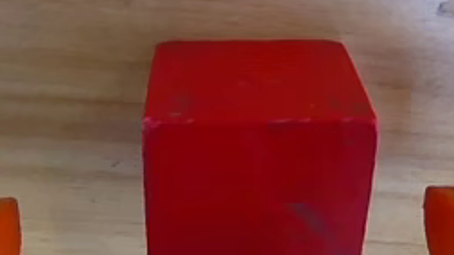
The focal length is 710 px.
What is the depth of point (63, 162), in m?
0.17
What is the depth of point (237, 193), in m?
0.12
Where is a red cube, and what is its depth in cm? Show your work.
Position in the image: (259, 130)
Edge pixels: (144, 171), (372, 171)
Span in the image = 372 - 144 = 228 px
Physical span ≈ 3.9 cm
Depth = focal length * physical span / span in the image = 710 * 3.9 / 228 = 12.1 cm
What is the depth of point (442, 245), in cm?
13.4
